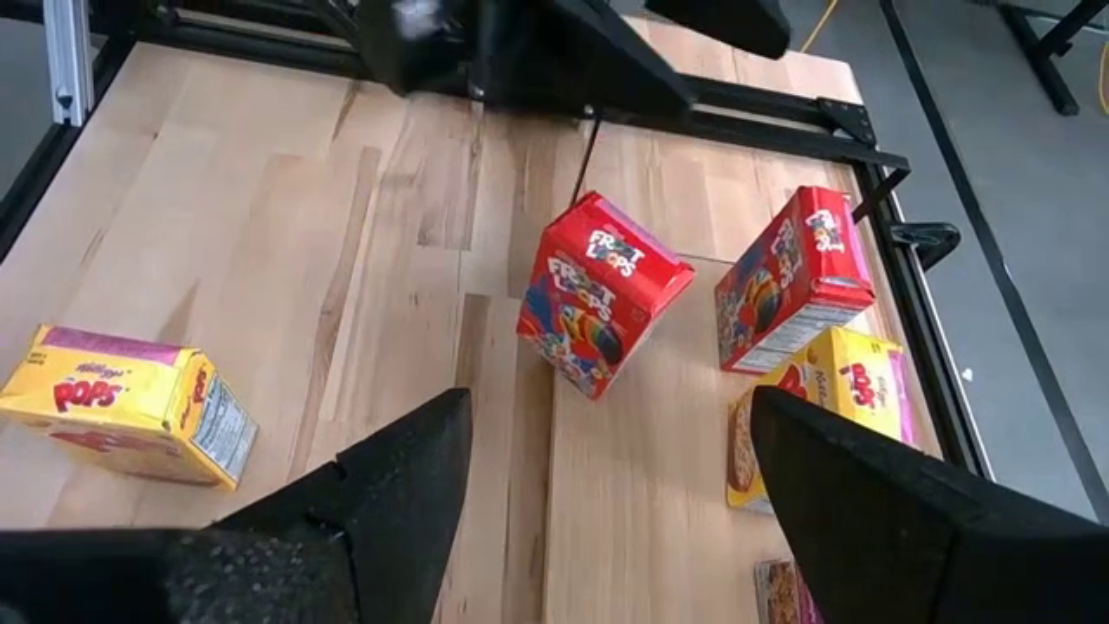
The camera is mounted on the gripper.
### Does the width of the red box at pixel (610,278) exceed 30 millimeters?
Yes.

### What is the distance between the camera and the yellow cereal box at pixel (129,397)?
247 millimeters.

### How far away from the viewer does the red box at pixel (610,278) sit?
281 millimeters.

